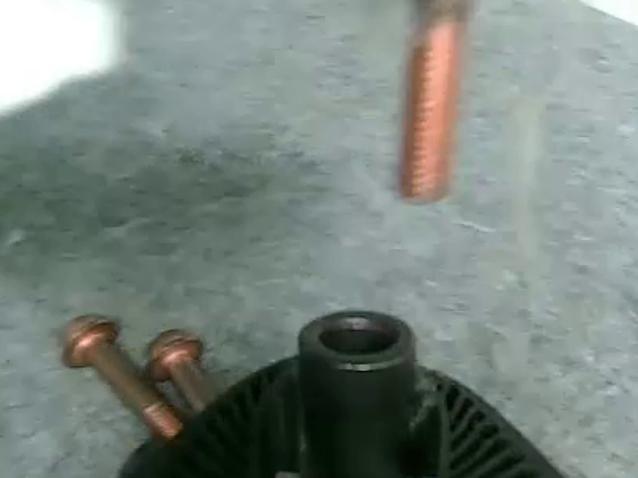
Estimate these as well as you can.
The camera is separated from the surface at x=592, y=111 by 0.38 m.
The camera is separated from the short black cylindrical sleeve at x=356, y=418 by 0.10 m.
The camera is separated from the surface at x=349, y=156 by 0.34 m.
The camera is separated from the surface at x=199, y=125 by 0.35 m.
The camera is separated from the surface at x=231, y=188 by 0.32 m.
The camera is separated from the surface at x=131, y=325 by 0.27 m.
